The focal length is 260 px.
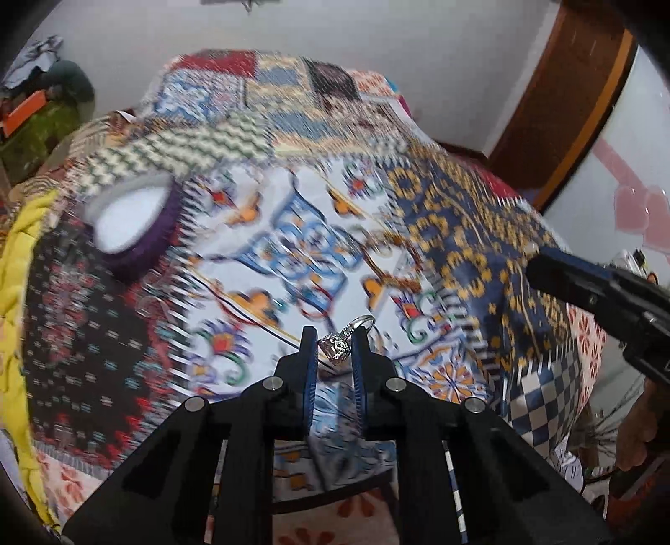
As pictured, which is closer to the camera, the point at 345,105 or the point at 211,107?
the point at 211,107

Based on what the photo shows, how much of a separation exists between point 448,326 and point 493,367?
47 millimetres

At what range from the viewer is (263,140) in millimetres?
251

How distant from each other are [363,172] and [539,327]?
0.733 ft

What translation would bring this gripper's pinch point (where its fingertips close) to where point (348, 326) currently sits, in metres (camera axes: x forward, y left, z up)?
(0.032, -0.009, -0.001)

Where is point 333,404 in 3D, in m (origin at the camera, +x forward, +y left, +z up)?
(0.135, 0.001, -0.078)

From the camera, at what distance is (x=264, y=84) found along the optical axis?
0.50 meters

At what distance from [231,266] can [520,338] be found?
0.724ft

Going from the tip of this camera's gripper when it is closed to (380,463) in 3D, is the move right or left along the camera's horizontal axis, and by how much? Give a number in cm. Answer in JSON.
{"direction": "right", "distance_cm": 2.5}

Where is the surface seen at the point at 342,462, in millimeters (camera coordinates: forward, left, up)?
(110, -4, -103)

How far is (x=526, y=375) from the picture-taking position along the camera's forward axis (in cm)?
13.5

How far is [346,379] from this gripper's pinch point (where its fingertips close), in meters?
0.04

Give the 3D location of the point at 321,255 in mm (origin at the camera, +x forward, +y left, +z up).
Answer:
(210, 11, 12)

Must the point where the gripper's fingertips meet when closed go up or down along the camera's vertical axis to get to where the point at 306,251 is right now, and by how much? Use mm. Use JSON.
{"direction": "up", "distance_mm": 50}

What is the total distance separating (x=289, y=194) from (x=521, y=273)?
0.21m

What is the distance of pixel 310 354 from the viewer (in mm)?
96

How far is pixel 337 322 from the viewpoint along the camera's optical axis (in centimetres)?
17.0

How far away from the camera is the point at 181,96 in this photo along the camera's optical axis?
376 mm

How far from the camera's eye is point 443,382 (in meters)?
0.15

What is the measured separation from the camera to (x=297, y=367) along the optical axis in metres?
0.09

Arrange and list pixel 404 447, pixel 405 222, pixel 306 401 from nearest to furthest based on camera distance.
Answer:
pixel 404 447 < pixel 306 401 < pixel 405 222

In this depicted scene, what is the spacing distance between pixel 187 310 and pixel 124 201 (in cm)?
12.7

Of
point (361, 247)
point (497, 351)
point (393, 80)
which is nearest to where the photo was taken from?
point (497, 351)

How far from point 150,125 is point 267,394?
1.705 ft

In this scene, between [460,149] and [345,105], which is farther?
[460,149]

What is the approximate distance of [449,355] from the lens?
164 mm
